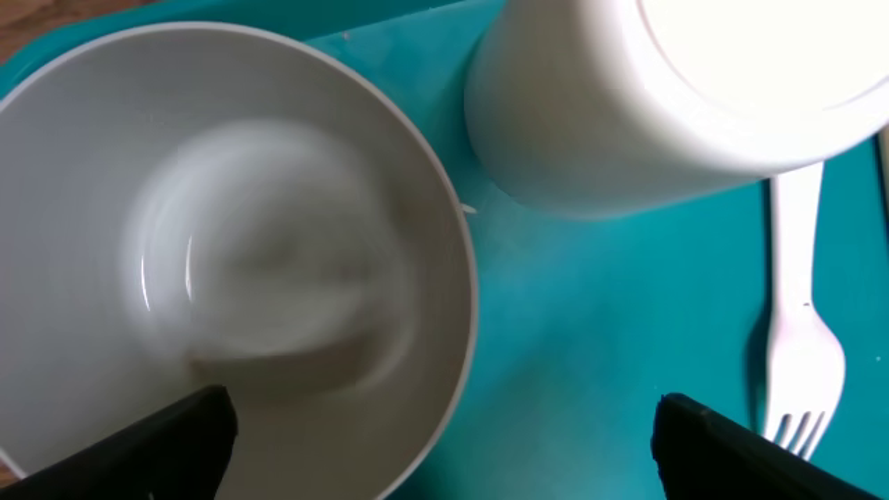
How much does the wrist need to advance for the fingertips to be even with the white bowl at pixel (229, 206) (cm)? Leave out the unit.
6.3
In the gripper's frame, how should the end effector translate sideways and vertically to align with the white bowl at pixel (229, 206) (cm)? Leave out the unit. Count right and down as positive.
-6.8, -2.2
